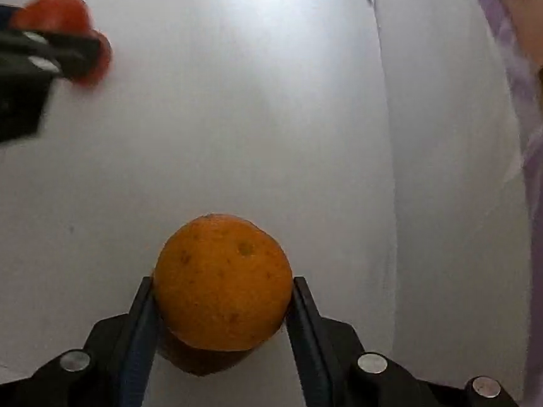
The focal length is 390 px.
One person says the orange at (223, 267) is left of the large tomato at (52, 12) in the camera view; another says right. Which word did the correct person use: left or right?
right
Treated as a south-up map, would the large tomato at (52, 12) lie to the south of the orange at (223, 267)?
yes
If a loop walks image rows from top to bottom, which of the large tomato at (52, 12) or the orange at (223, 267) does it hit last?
the orange
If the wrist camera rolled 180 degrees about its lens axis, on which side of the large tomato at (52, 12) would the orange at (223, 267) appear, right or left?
left
